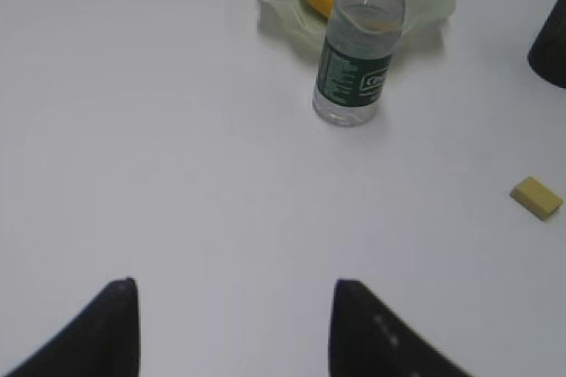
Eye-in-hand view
The approach depth from the fingertips to the yellow eraser located at 530,193 is about 0.31 meters.
